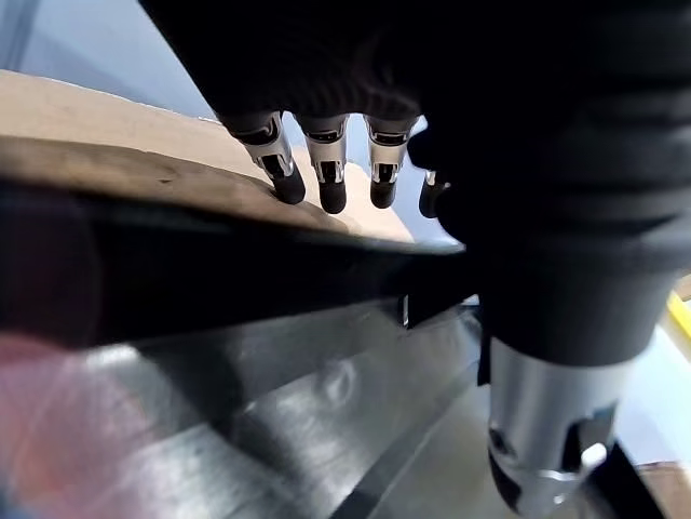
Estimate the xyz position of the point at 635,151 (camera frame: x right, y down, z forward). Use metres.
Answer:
(0.036, -0.016, 0.044)

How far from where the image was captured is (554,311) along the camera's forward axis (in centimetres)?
5.7

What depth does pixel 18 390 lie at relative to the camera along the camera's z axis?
3.38 inches

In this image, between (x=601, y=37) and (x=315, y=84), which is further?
(x=315, y=84)

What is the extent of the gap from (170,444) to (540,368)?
0.101 metres

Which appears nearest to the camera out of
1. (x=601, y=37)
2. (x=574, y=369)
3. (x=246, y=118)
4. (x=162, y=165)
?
(x=601, y=37)

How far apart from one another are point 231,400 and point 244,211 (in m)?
0.070

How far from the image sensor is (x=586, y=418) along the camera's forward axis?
6.6 cm

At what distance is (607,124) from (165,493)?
0.125m

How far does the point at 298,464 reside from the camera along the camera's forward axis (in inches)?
4.68

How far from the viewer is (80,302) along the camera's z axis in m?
0.099

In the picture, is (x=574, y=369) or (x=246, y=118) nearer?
(x=574, y=369)

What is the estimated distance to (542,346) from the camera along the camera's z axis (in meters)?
0.062

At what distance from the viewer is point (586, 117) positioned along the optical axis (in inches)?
1.72

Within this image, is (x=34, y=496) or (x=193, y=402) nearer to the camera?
(x=34, y=496)

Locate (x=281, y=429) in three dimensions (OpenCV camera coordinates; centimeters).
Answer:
(-2.6, 5.4, 12.2)

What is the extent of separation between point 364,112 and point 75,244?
0.298 ft

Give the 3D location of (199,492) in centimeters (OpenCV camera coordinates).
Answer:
(-4.4, 6.1, 9.7)

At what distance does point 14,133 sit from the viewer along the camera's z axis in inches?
4.04

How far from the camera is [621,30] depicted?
0.038 m

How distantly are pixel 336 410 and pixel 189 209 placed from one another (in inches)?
3.76

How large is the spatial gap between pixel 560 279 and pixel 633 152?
0.020 m

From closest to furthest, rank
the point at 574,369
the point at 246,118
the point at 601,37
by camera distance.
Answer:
the point at 601,37, the point at 574,369, the point at 246,118
